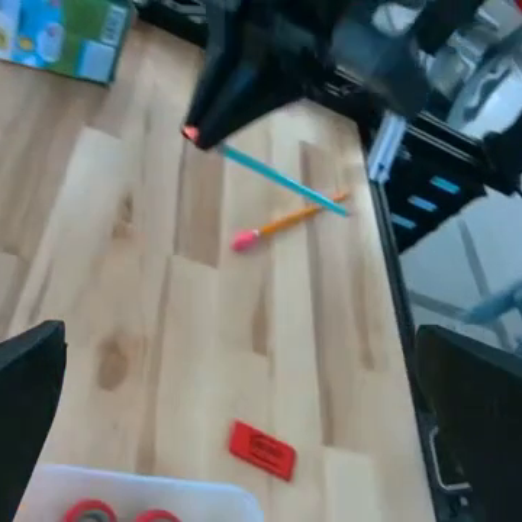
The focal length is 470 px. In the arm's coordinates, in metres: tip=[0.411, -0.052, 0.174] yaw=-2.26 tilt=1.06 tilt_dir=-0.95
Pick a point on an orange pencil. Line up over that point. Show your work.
Orange pencil: pixel (245, 238)
Going straight down, the gripper lands at: (93, 489)
Error right in the image ≈ 0.104 m
Error up in the image ≈ 0.212 m
Image right, in the arm's axes = (cos(yaw), sin(yaw)) = (cos(-2.26), sin(-2.26)) = (-0.636, -0.772)
Image up, in the arm's axes = (-sin(yaw), cos(yaw)) = (0.772, -0.636)
Move = error right * image right + error up * image up = 0.104 * (-0.636, -0.772) + 0.212 * (0.772, -0.636) = (0.098, -0.215) m
New position = tip + move = (0.411, -0.052) + (0.098, -0.215) = (0.509, -0.267) m
Length of the move = sqrt(0.098^2 + (-0.215)^2) = 0.236 m
Lined up before moving (within 0.02 m)? 0.236 >= 0.02, so no
